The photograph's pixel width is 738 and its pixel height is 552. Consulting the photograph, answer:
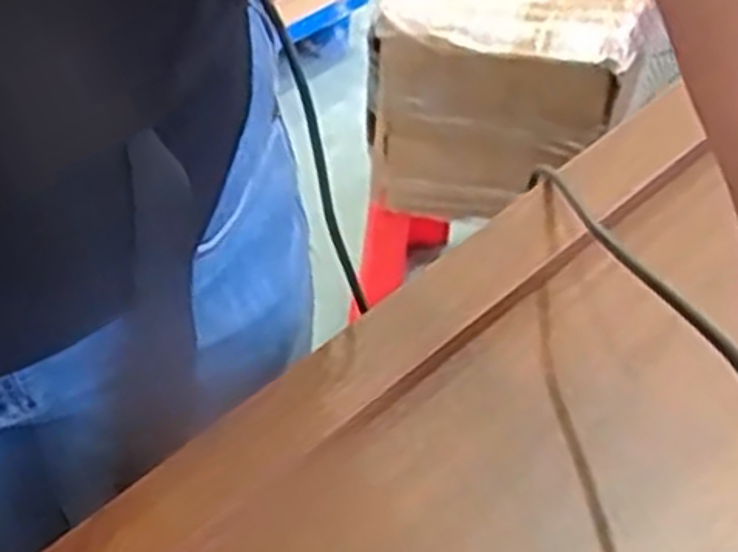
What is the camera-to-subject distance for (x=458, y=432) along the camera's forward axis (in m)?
0.45

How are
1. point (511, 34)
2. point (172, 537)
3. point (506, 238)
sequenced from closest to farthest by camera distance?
point (172, 537) < point (506, 238) < point (511, 34)

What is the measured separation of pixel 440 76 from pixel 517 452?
30.38 inches

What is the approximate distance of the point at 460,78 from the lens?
1.13 metres

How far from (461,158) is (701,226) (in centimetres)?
71.2

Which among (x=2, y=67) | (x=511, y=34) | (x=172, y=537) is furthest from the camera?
(x=511, y=34)

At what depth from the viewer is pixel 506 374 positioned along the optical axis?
46.5cm

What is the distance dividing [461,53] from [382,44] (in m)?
0.10

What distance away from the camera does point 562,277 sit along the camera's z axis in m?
0.51

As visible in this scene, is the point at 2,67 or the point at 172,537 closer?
the point at 2,67

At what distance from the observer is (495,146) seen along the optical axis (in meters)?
1.22

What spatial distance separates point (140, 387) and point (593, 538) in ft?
0.75

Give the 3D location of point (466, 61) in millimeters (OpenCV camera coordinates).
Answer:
(102, -231, 1133)

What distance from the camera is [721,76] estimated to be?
21.1 cm

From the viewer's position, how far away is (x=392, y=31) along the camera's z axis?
1.16 metres

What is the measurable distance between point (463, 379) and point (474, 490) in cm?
5.9

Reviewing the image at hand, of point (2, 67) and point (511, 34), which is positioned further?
point (511, 34)

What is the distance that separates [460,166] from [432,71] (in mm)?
144

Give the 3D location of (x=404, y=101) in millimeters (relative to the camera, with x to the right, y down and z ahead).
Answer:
(39, -209, 1246)

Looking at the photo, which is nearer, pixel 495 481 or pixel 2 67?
pixel 2 67

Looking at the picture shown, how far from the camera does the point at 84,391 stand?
45.8 cm

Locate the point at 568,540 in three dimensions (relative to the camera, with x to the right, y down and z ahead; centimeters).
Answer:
(8.1, 10.9, 40.3)

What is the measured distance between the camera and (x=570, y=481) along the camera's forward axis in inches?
16.67
